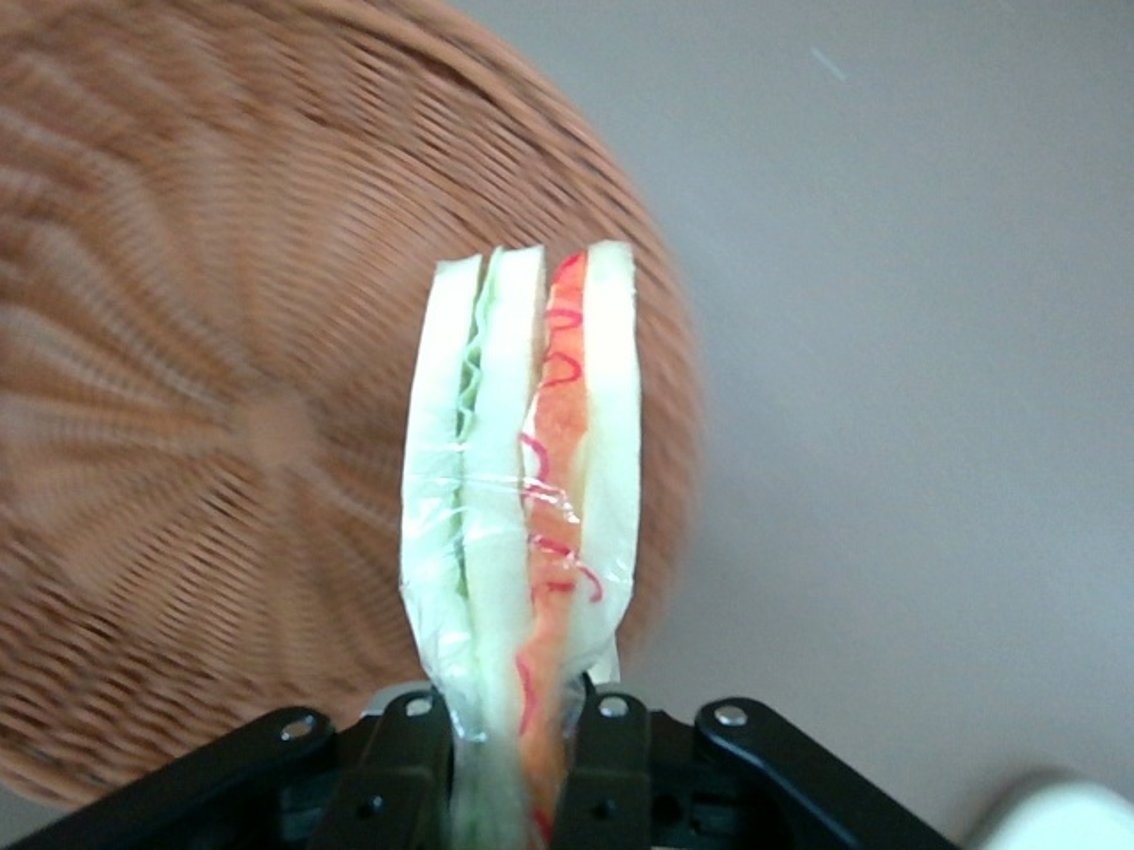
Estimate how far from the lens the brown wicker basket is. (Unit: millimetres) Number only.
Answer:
251
